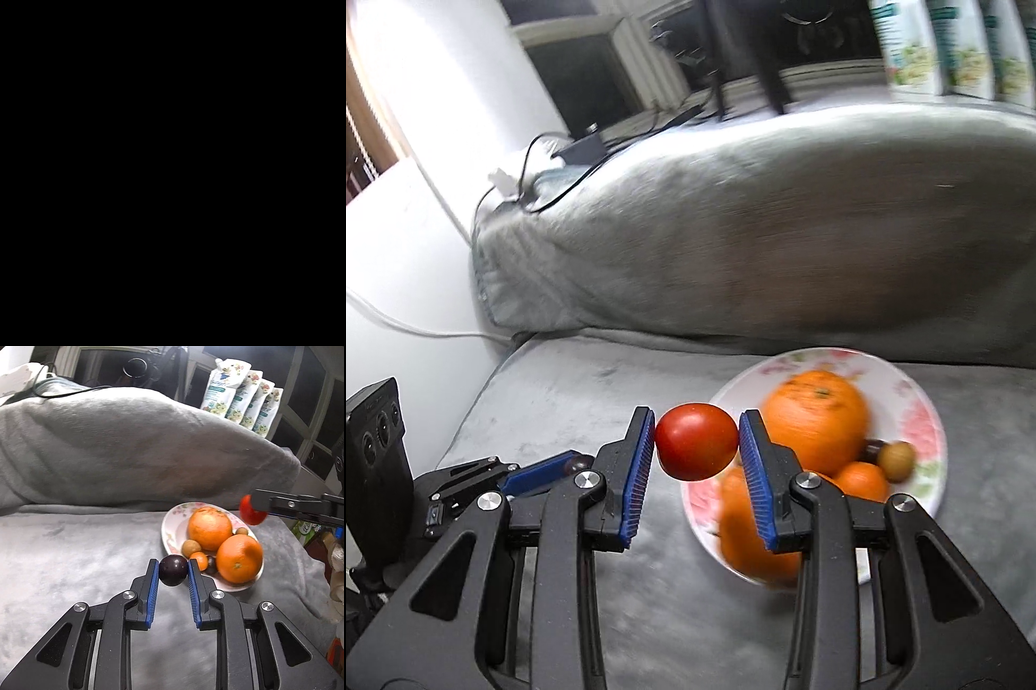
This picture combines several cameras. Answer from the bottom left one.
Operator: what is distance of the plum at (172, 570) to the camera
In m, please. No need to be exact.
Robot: roughly 0.12 metres
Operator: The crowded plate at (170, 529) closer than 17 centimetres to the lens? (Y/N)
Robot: N
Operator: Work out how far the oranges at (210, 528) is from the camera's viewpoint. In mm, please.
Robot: roughly 227 millimetres
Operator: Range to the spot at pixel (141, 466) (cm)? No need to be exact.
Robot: roughly 23 centimetres
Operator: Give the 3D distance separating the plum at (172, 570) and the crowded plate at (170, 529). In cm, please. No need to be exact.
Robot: roughly 13 centimetres
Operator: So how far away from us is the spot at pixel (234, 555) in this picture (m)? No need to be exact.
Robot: roughly 0.17 metres
